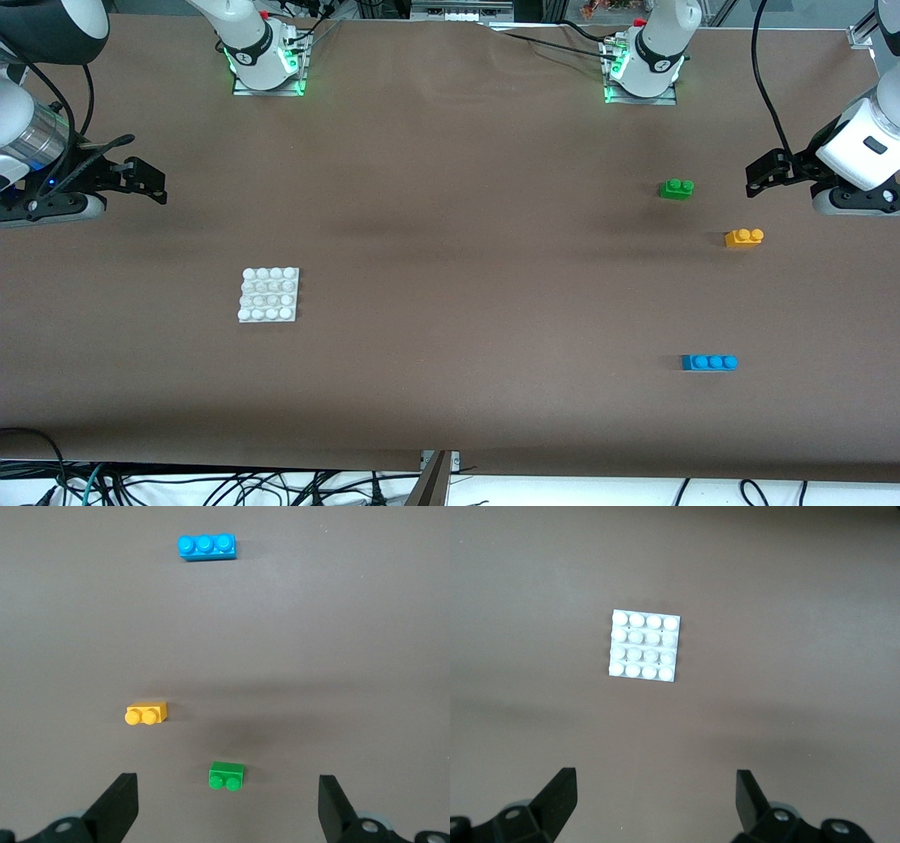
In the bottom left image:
Prompt: Estimate the green two-stud brick at (x=227, y=776)'s real width, not how big it looks in the image. (in m)
Response: Around 0.063 meters

Prompt: Distance of the yellow block at (x=145, y=712) from the lens in m?
Response: Around 0.547 meters

Prompt: So how far away from us is the green two-stud brick at (x=227, y=776) in this picture in m?
Response: Around 0.568 meters

